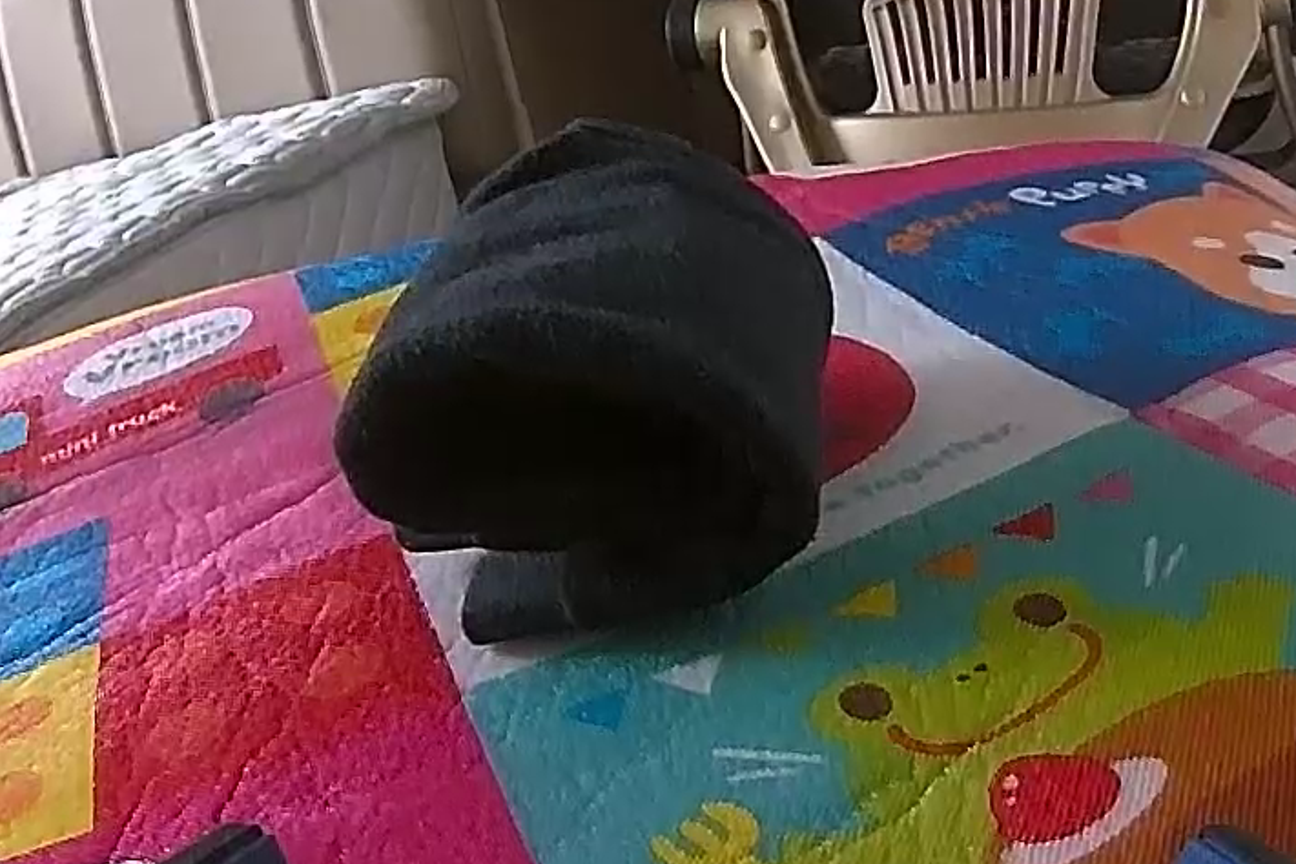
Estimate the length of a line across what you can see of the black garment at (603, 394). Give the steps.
Physical span ~ 13.2 cm
Edges: (413, 546), (805, 235)
Span in pixels = sqrt((805 - 413)**2 + (546 - 235)**2) = 500 px
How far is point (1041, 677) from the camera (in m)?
0.270
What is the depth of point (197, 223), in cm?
108.0
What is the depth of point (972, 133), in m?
1.044
